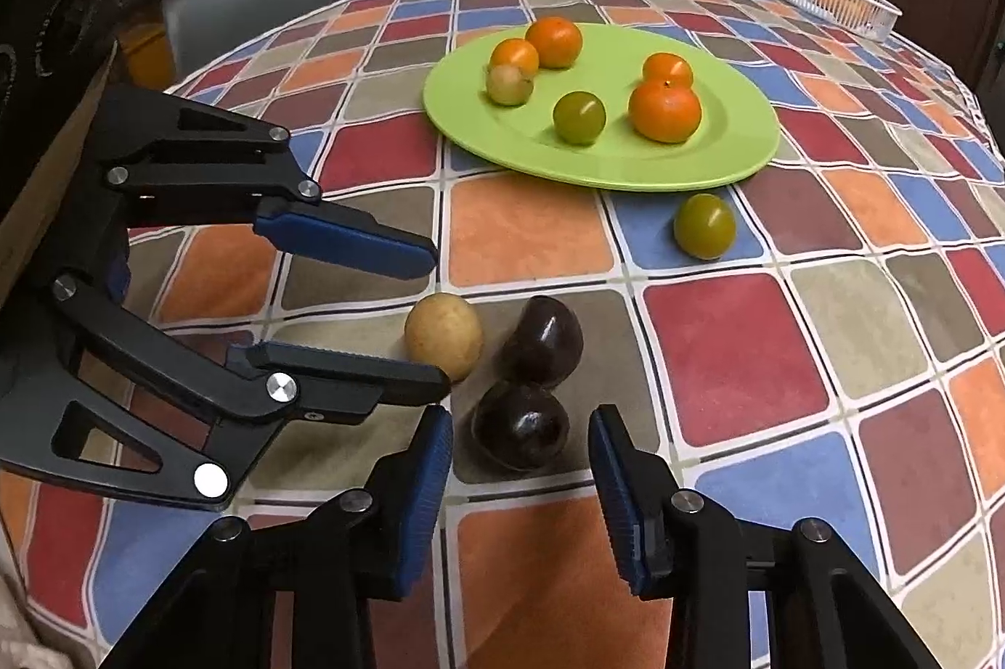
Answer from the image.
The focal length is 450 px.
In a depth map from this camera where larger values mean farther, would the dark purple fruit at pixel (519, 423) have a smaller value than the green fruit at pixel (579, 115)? yes
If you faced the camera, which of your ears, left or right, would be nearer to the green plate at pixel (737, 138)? left
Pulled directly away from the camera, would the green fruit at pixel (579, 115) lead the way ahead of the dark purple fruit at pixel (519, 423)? yes
